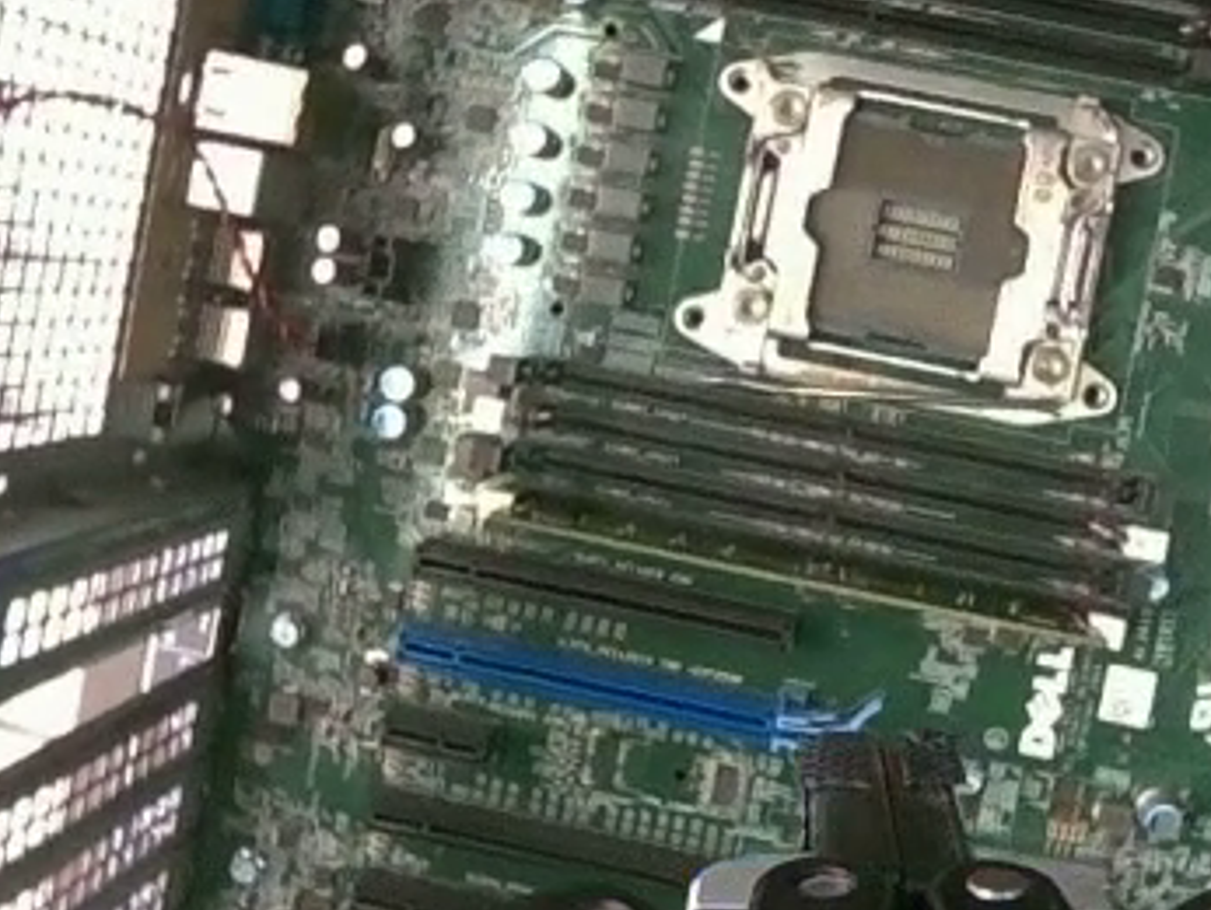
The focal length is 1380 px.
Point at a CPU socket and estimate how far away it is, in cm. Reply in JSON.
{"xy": [915, 250], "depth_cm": 32.1}
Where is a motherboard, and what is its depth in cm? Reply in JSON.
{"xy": [838, 309], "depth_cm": 32.1}
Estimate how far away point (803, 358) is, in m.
0.322
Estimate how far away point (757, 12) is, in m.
0.323
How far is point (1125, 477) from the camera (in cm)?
31.1
